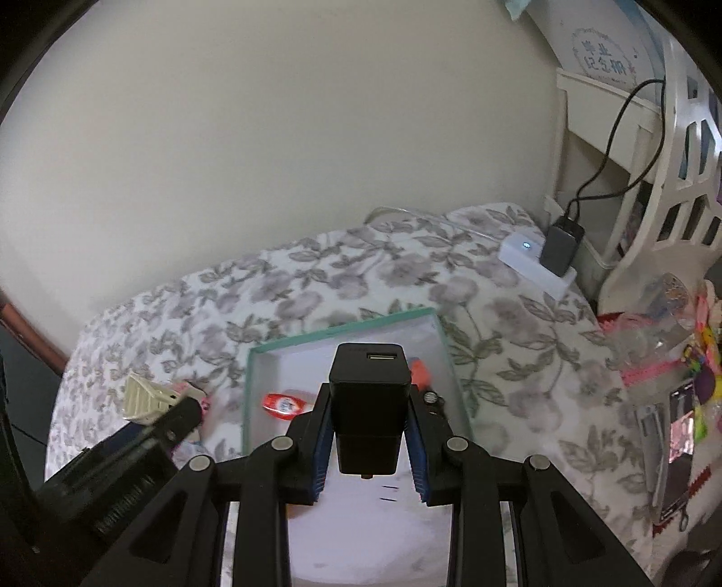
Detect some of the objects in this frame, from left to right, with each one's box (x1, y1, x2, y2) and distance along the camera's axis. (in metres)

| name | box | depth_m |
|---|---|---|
| white tray | [244, 309, 470, 587] | 0.208 |
| black power adapter | [329, 343, 411, 478] | 0.099 |
| white power strip | [498, 231, 577, 301] | 0.335 |
| black power adapter | [539, 215, 585, 277] | 0.265 |

